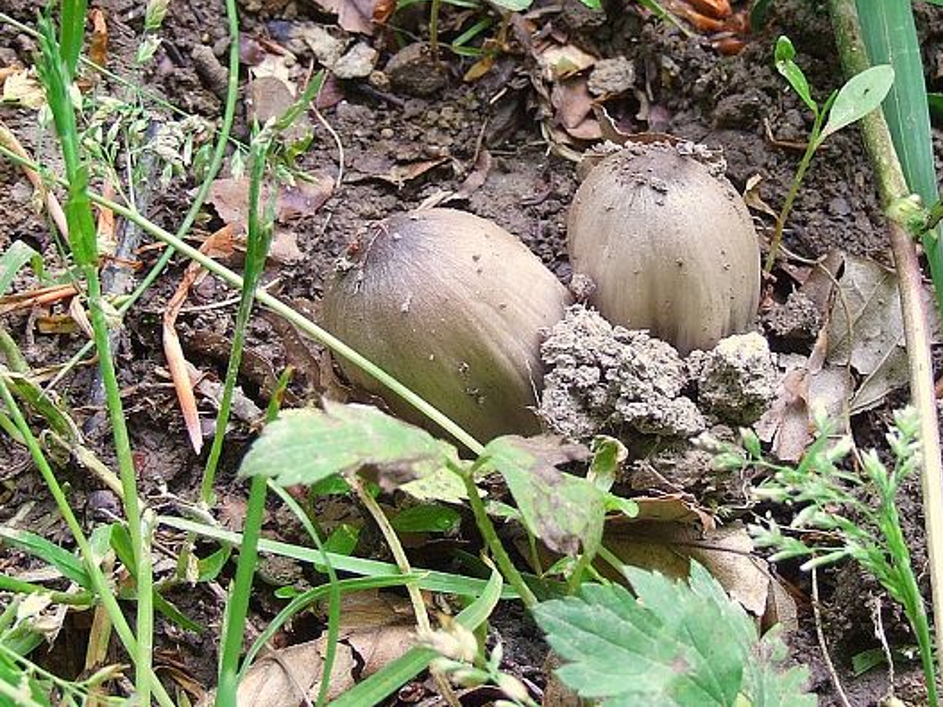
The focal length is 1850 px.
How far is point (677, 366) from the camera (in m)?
0.329
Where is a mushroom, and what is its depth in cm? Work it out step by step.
Position in the image: (448, 317)
Edge pixels: (356, 244), (537, 389)
Size in pixels = √((537 − 356)² + (389 − 244)²) = 232 px
Physical size ≈ 4.0 cm
Depth = focal length × physical size / size in pixels = 1850 × 4.0 / 232 = 31.9 cm
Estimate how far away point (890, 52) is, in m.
0.376
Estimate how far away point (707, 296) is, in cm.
32.9
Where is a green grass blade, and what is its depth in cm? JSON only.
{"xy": [918, 172], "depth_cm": 36.6}
